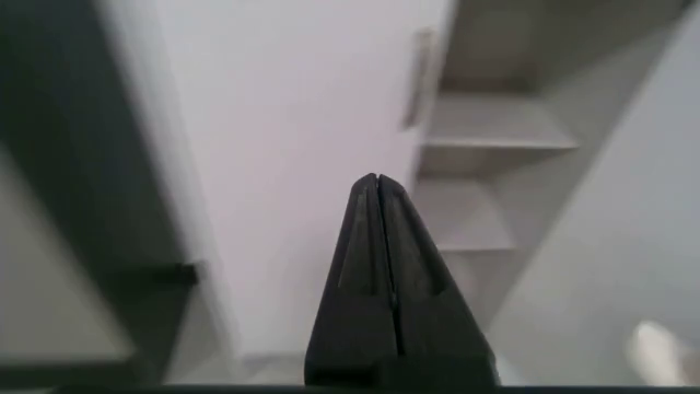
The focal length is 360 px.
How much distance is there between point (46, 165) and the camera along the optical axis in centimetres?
33.8

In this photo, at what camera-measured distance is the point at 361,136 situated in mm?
309

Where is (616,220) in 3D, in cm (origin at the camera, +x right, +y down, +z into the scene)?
(33.6, 2.2, 44.5)

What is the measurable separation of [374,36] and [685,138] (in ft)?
1.142

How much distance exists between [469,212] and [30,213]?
607 millimetres

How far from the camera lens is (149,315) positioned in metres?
0.550

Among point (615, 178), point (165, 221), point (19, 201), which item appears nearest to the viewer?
point (19, 201)

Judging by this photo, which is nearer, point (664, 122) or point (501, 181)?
point (664, 122)

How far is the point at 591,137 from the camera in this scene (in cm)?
46.3

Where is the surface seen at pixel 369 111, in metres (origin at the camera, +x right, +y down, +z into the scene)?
(0.016, -0.076, 0.294)

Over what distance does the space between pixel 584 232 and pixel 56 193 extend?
0.631 m

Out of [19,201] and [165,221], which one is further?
[165,221]

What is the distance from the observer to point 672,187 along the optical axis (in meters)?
0.387

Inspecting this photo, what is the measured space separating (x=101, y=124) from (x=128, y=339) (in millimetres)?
292

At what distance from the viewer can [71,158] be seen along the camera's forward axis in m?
0.373

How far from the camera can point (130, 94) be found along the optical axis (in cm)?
48.8

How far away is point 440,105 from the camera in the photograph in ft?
1.826

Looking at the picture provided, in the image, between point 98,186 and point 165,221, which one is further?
point 165,221

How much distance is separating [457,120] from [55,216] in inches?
19.77

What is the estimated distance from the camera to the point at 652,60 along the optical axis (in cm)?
37.9

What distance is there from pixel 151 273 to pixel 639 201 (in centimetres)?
67.2

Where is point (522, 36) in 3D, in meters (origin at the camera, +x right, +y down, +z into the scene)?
(0.267, -0.257, 0.547)

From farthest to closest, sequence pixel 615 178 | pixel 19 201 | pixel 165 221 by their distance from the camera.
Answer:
pixel 165 221 → pixel 615 178 → pixel 19 201
